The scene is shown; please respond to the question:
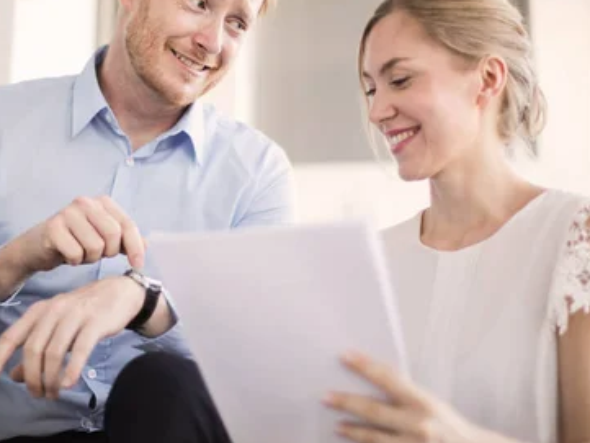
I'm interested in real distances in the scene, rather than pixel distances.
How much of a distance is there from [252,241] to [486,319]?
0.50m

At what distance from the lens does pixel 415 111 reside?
4.59ft

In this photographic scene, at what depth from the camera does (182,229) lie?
5.11ft

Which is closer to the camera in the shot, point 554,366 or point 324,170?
point 554,366

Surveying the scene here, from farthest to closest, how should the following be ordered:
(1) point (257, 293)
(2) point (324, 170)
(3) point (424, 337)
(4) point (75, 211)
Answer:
(2) point (324, 170), (3) point (424, 337), (4) point (75, 211), (1) point (257, 293)

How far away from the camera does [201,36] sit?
170cm

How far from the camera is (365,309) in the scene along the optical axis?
2.91 ft

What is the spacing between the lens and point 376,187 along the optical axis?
343cm

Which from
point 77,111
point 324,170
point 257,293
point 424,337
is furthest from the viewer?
point 324,170

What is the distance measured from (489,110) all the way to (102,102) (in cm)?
60

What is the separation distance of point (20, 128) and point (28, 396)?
42 cm

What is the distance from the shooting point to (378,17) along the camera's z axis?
4.93 ft

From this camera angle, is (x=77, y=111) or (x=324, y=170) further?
(x=324, y=170)

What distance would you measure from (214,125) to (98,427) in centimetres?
54

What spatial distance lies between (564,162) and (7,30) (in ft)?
5.98

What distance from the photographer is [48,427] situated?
1410 mm

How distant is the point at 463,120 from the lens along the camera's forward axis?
1.41 metres

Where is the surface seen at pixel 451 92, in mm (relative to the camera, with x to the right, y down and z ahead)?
(215, -177, 1405)

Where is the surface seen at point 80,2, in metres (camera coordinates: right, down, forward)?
(-0.66, -0.68, 3.14)

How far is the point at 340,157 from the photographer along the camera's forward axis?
11.6 ft

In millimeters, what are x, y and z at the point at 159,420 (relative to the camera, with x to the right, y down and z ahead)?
(-135, 198, 1021)

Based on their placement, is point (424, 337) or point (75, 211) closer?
point (75, 211)

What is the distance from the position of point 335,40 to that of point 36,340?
2.79 metres
